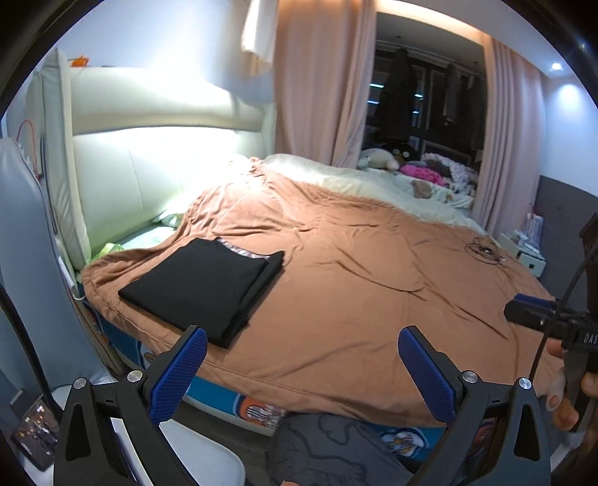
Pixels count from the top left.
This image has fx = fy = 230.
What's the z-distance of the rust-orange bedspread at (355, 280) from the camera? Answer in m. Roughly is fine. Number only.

0.57

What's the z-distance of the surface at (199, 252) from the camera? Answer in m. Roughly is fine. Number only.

0.56

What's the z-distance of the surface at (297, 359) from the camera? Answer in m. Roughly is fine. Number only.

0.34

